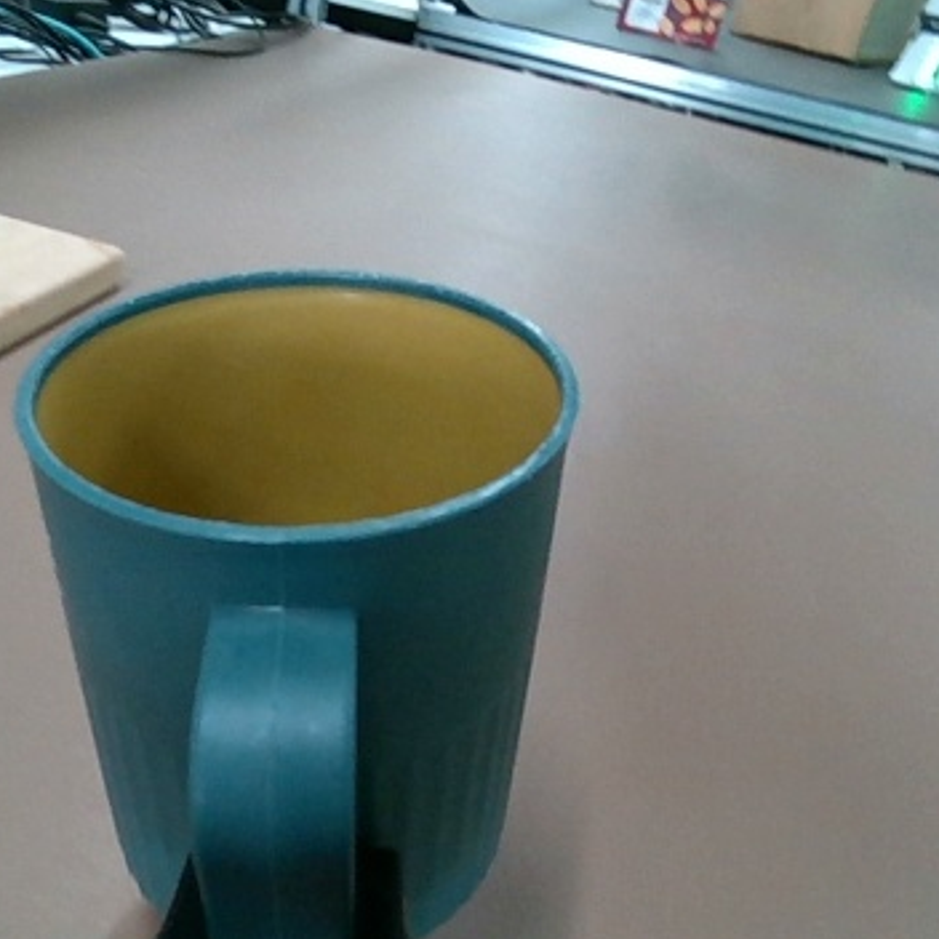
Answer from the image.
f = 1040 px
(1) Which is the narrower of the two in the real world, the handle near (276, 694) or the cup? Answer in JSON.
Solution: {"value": "handle"}
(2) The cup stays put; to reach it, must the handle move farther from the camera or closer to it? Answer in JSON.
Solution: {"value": "farther"}
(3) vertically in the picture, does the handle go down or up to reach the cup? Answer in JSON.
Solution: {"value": "up"}
